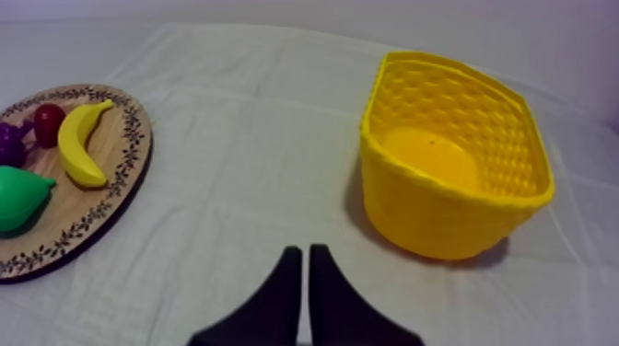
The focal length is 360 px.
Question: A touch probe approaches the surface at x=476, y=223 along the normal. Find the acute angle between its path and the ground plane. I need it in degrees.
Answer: 6

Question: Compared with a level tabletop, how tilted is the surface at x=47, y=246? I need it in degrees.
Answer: 9

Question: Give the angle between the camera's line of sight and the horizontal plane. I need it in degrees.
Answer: 46

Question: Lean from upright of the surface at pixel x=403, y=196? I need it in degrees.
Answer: 8

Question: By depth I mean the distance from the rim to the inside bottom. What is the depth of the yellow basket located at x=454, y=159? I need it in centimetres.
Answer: 10.6

